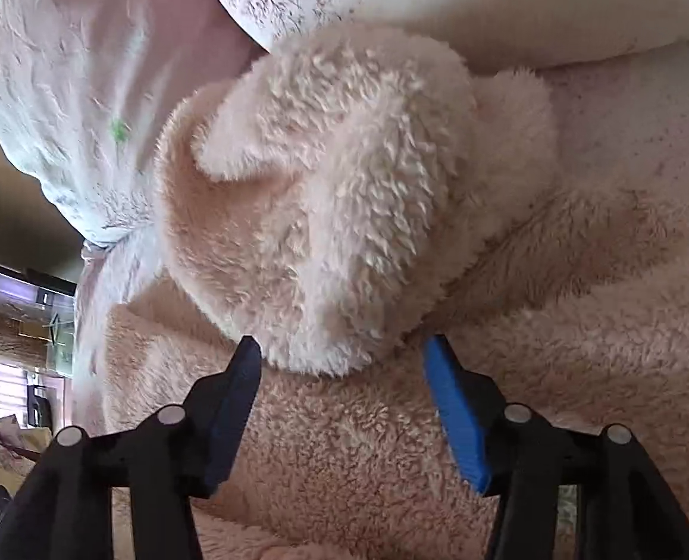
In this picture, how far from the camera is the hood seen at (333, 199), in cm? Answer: Depth: 10.0 cm.
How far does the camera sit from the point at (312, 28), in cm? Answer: 16.7 cm.
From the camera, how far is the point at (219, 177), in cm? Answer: 15.4 cm from the camera.
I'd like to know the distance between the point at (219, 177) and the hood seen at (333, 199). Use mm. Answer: About 79 mm, straight-line.
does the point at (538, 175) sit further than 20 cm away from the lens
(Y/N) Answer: N.
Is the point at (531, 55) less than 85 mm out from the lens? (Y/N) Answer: N.
